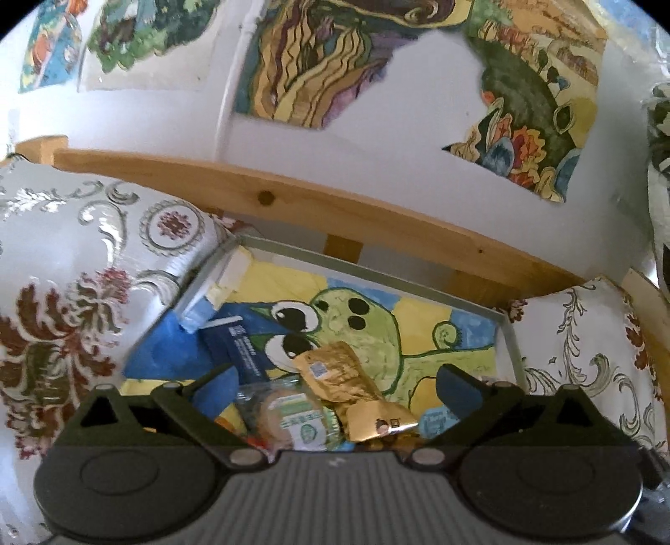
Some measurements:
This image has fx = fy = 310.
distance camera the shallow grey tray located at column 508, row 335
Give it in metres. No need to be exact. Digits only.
0.34
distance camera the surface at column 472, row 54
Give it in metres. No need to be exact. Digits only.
0.31
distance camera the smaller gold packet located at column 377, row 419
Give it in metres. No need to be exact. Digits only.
0.23
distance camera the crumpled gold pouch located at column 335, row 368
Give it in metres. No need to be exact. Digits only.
0.26
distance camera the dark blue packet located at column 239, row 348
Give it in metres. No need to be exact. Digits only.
0.28
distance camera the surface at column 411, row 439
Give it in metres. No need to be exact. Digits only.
0.23
